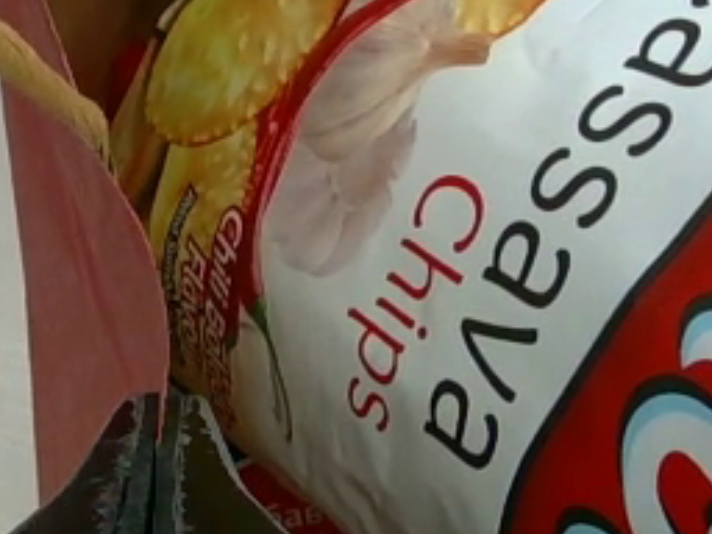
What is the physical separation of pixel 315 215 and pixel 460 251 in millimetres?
27

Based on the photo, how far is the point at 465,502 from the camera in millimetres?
141

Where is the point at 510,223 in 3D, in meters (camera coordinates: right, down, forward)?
(0.019, -0.005, 0.138)

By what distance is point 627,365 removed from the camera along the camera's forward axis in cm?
12.5

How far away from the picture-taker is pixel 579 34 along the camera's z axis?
14.3 cm

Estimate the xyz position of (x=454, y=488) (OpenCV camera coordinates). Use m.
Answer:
(0.012, 0.028, 0.143)

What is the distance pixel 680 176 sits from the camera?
0.13 m

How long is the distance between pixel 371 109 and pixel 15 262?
0.26 m

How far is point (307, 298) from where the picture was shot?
0.525 feet

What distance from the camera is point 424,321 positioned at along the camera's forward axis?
0.14 meters

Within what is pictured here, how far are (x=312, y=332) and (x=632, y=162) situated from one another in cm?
5.3

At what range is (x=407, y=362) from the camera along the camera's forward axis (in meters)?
0.15

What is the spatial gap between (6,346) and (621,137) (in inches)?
11.42

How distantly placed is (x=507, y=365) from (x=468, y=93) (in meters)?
0.04

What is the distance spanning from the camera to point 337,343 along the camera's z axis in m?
0.15

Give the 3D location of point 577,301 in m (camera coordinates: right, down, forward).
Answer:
(0.025, 0.004, 0.130)

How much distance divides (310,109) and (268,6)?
26 mm

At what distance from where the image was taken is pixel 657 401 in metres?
0.12
